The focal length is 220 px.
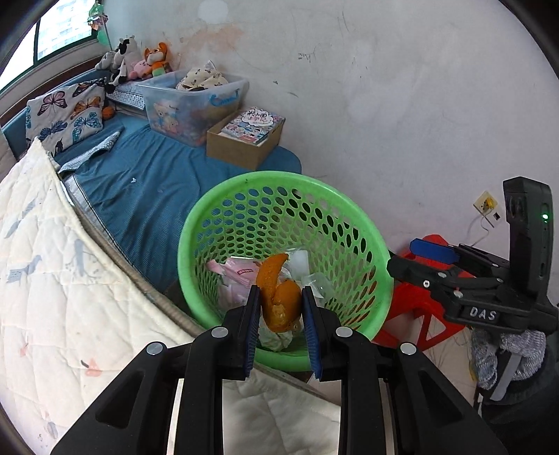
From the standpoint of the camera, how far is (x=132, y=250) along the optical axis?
482 millimetres

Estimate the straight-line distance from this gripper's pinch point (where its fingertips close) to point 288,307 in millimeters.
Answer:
19

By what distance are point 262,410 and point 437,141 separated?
845 millimetres

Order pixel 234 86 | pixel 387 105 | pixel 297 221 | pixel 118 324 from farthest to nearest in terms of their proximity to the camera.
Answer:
1. pixel 234 86
2. pixel 387 105
3. pixel 297 221
4. pixel 118 324

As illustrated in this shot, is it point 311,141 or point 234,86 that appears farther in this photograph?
point 311,141

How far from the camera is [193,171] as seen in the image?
671 millimetres

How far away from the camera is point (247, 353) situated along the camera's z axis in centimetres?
7.1

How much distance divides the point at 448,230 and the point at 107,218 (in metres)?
1.28

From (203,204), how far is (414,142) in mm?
732

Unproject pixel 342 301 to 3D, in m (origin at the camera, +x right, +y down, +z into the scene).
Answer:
(0.104, 0.102, 0.328)

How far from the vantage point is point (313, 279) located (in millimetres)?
361

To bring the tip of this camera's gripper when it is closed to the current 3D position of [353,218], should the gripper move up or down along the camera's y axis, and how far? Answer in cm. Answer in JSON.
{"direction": "up", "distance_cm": 6.4}

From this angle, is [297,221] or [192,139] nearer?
[297,221]

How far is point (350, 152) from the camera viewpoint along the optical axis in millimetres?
761

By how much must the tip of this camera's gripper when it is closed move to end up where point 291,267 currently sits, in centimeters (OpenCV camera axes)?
(2.4, 1.7, 24.9)

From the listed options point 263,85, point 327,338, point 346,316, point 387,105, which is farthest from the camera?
point 263,85

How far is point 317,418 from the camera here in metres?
0.12

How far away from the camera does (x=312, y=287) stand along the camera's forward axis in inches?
13.82

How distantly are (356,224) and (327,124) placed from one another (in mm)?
592

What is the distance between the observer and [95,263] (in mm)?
144

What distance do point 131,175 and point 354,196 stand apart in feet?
2.94

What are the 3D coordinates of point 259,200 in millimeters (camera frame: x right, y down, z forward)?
(-30, -60, 339)

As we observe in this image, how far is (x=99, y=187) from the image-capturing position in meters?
0.56

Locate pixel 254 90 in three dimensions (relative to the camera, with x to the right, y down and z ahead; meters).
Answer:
(-0.105, -0.633, 0.759)

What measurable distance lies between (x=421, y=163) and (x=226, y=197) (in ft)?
2.37

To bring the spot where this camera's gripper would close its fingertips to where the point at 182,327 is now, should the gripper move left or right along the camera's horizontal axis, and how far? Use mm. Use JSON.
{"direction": "left", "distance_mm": 74}
